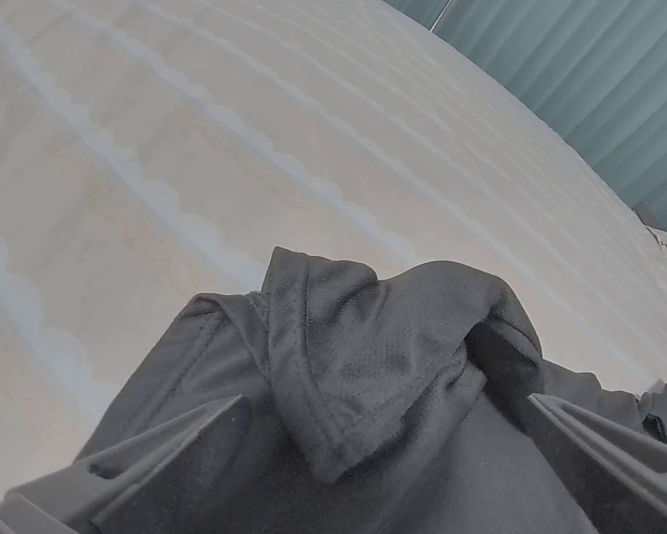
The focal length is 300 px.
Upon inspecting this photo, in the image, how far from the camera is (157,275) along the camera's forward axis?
0.390 feet

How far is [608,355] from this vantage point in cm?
21.4

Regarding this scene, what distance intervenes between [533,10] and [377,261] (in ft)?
4.62

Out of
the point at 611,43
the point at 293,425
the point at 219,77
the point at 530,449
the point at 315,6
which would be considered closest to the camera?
the point at 293,425

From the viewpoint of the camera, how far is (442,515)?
9.9 centimetres

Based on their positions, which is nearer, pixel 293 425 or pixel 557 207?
pixel 293 425

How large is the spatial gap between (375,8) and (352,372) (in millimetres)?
937

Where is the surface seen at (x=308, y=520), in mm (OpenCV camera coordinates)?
(-11, 85, 86)

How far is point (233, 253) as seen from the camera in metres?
0.14

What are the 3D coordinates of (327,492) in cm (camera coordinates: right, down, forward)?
(-0.4, 7.9, 9.4)

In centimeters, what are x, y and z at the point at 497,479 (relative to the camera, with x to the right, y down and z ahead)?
(7.5, 10.4, 11.5)

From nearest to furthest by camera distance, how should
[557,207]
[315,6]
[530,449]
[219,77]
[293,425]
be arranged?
1. [293,425]
2. [530,449]
3. [219,77]
4. [557,207]
5. [315,6]

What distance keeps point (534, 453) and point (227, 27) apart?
433 millimetres

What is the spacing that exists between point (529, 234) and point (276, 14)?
41.6 cm

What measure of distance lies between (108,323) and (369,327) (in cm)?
10.0

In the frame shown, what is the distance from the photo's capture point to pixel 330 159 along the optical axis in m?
0.20

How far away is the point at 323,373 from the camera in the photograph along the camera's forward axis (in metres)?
0.11

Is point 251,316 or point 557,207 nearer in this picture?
point 251,316

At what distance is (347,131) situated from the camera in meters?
0.23

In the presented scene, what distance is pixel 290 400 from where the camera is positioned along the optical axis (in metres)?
0.10

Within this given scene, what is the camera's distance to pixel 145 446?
62 mm

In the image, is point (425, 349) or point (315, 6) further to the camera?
point (315, 6)

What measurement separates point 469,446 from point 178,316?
0.14 meters
